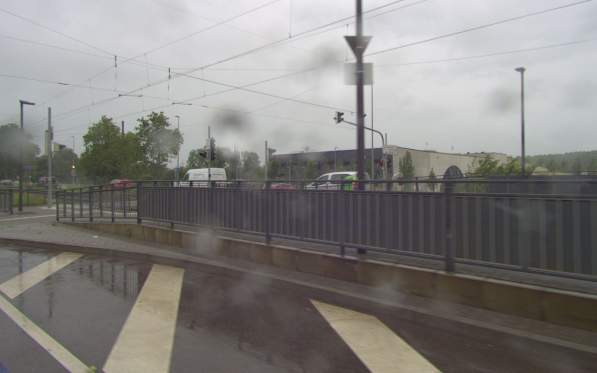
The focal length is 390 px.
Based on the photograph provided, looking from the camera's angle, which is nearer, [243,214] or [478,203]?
[243,214]

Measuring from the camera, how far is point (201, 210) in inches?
286

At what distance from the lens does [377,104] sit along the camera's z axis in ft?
107

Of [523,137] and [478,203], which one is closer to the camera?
[478,203]

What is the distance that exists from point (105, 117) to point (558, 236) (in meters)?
83.6

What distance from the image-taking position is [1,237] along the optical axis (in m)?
9.49

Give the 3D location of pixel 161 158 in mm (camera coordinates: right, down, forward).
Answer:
(-20180, -4113, 57619)

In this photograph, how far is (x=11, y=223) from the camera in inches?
502

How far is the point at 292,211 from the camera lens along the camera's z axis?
5753 mm

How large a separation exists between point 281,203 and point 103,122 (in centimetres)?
7886

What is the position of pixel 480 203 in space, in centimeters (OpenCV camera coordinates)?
(589, 53, 1266)

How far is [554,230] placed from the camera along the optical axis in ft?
11.7

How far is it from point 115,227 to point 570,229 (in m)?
9.01

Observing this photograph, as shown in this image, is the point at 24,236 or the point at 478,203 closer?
the point at 24,236

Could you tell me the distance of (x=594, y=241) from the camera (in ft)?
11.0

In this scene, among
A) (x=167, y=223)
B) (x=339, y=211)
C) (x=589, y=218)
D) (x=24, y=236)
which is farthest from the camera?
(x=24, y=236)

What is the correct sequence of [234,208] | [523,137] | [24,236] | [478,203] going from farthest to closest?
[523,137] > [478,203] > [24,236] > [234,208]

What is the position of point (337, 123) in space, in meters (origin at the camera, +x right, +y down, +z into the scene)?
(2.72, -4.34, 27.40)

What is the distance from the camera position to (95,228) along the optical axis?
1023cm

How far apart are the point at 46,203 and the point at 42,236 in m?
12.4

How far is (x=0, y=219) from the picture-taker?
13833 millimetres

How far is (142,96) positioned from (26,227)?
11.5m

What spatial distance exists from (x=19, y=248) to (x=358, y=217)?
7886 mm
